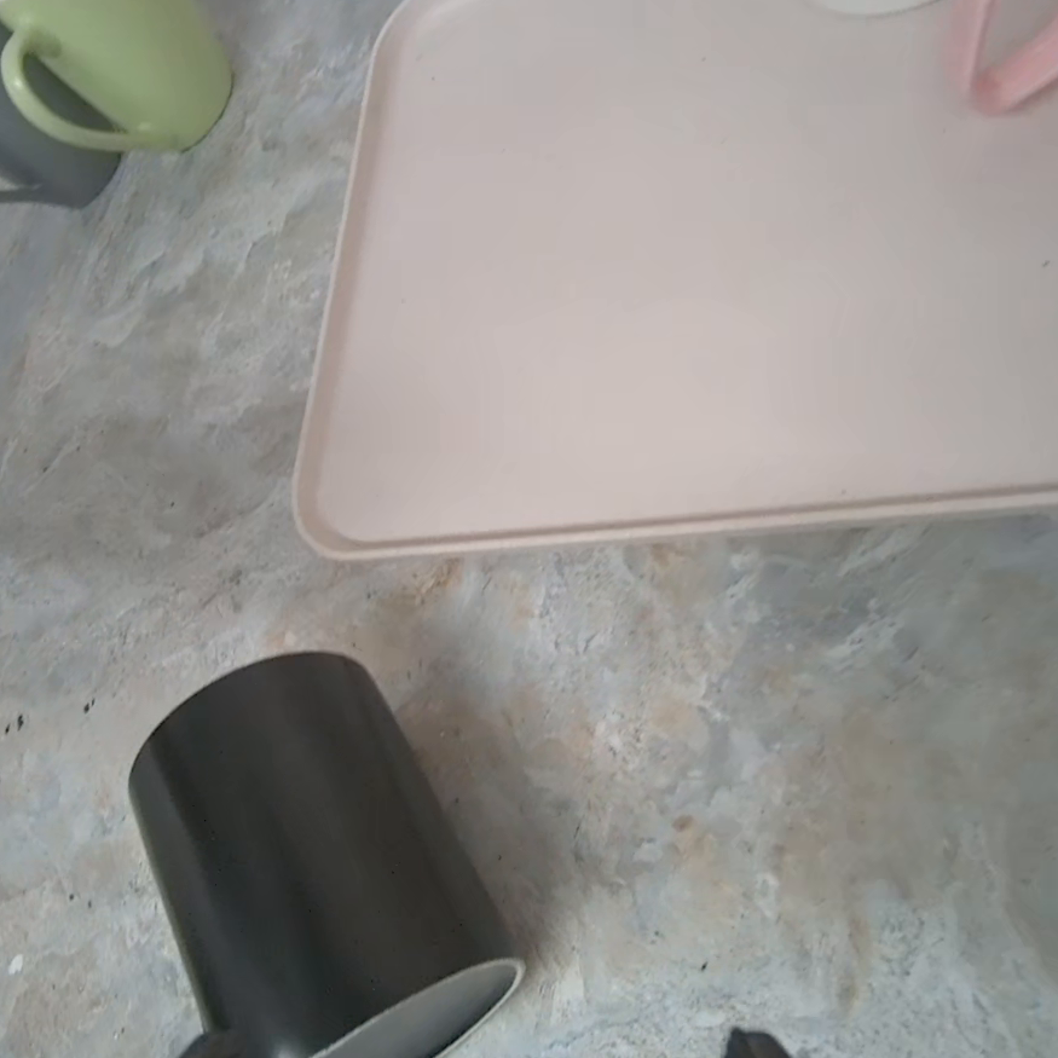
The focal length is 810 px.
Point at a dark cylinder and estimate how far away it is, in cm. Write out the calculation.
Pixel: (344, 940)
Endpoints: (179, 947), (441, 816)
Span in pixels = √((441 − 179)² + (947 − 816)²) = 293 px
Actual span ≈ 7.7 cm
Distance = focal length × actual span ÷ span in pixels = 810 × 7.7 ÷ 293 = 21.3 cm
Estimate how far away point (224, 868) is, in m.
0.219
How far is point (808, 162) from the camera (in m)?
0.282
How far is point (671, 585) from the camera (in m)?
0.262
